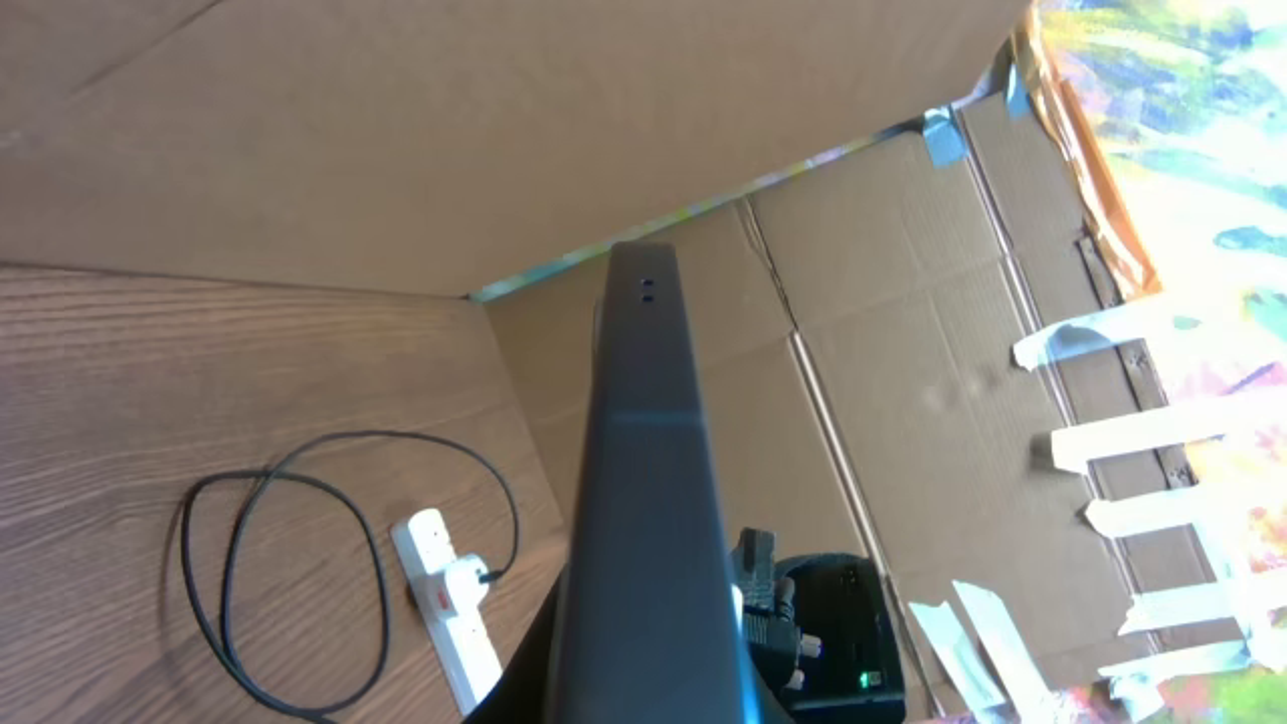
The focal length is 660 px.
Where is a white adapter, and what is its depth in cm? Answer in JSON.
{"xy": [449, 590], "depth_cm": 62.4}
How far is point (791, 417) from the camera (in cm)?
95.6
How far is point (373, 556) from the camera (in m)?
0.613
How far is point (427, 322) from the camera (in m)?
0.865
